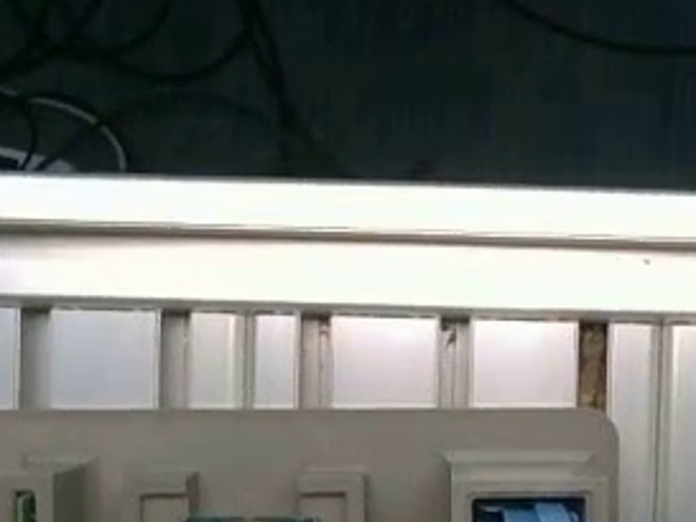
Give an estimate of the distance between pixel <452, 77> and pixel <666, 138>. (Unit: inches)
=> 9.6 inches
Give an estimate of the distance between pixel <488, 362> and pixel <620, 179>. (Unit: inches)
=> 33.8 inches
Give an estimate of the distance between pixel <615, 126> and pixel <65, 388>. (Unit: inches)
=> 35.6 inches
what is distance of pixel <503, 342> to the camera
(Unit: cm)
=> 28.5 centimeters
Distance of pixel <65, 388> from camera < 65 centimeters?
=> yep
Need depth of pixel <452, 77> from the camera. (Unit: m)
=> 1.125 meters
